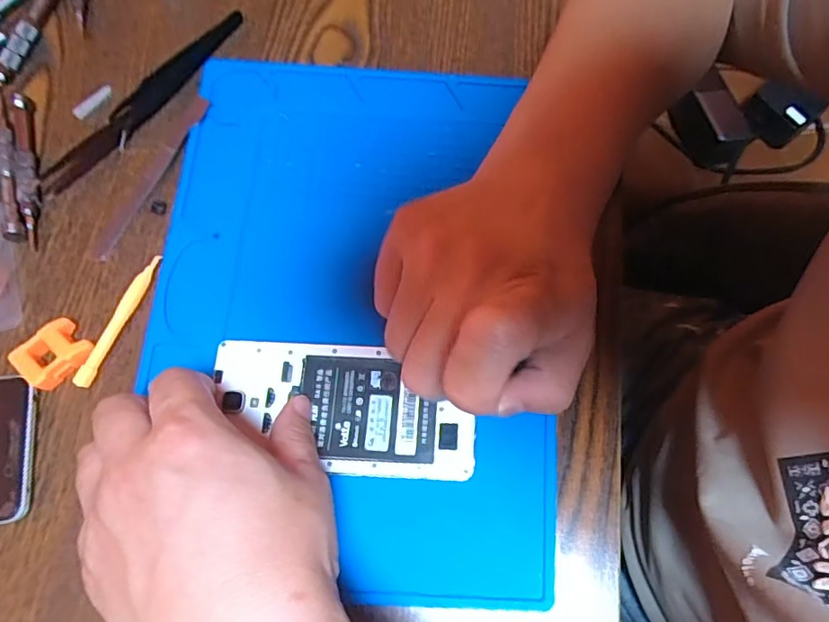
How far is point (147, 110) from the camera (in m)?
0.322
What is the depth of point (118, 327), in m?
0.285
